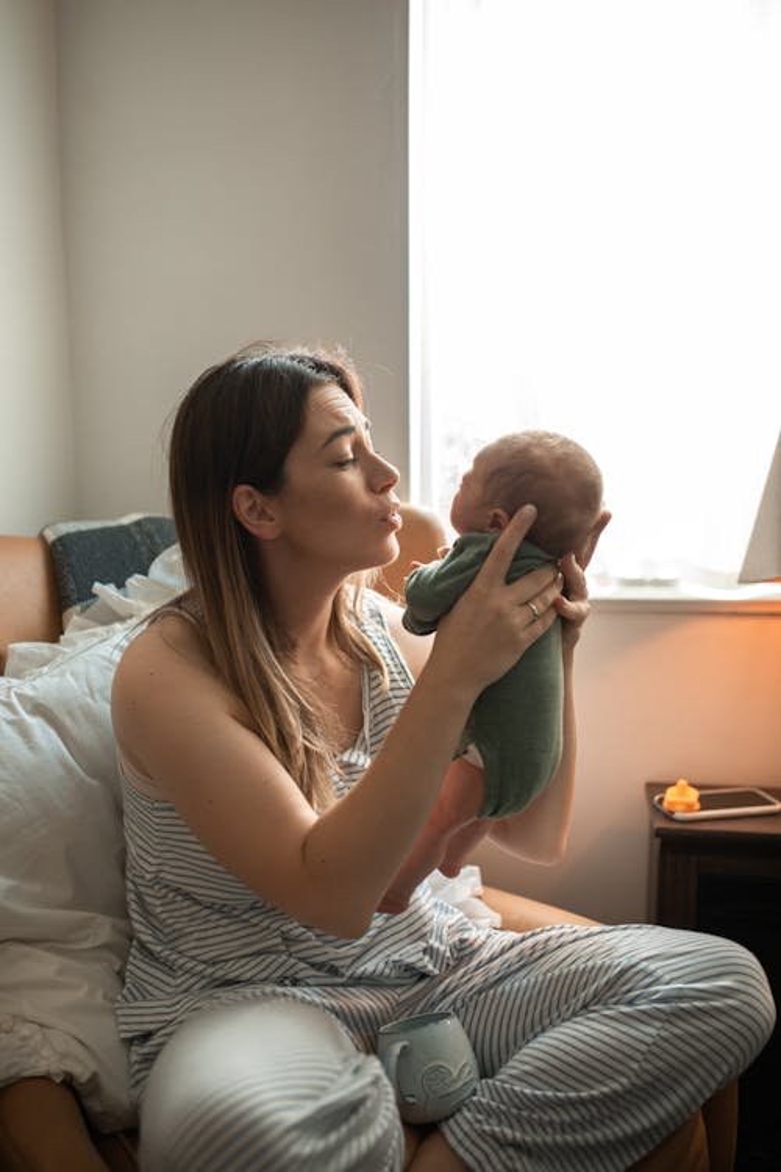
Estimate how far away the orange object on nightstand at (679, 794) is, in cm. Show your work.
Endpoints: (662, 797), (699, 797)
Real size ≈ 6.8 cm
Size in pixels = 699 - 662 = 37 px
Focal length ≈ 1110 px
Depth = focal length × real size / size in pixels = 1110 × 6.8 / 37 = 204.0 cm
